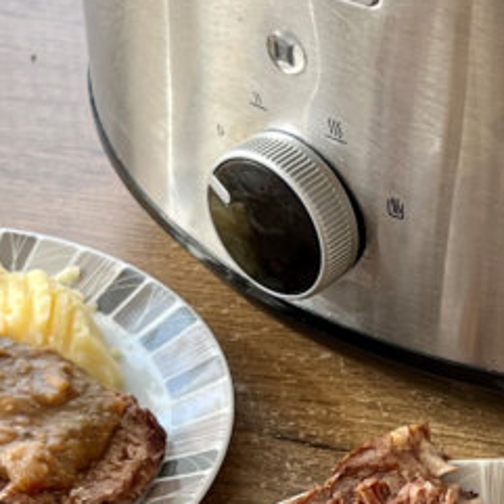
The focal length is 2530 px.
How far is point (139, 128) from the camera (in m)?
0.843
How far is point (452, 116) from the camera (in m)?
0.731
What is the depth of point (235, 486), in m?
0.801
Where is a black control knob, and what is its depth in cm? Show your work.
Position in the image: (283, 216)
Endpoints: (239, 147), (327, 285)
Size in the image = sqrt((327 - 239)^2 + (285 - 147)^2) = 164 px
Actual size ≈ 5.0 cm
Distance = focal length * actual size / size in the image = 2530 * 5.0 / 164 = 77.1 cm
